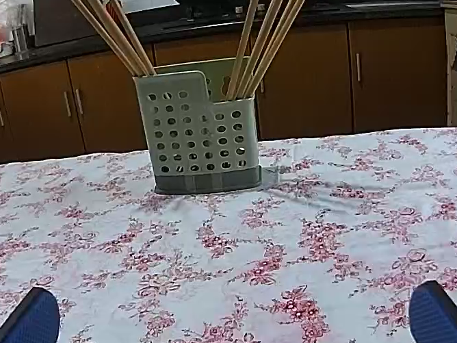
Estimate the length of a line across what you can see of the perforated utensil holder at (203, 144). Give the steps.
Physical size ~ 12.6 cm
Opposite edges: (145, 133), (255, 121)
Size in pixels = sqrt((255 - 145)**2 + (133 - 121)**2) = 111 px
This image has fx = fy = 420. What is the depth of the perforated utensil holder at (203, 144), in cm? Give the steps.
Distance from the camera = focal length * physical size / size in pixels = 420 * 12.6 / 111 = 47.7 cm
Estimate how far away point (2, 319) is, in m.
0.301
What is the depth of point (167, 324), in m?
0.290
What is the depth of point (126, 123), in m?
1.718
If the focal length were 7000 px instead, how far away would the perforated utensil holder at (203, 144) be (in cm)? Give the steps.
Distance from the camera = focal length * physical size / size in pixels = 7000 * 12.6 / 111 = 794.6 cm
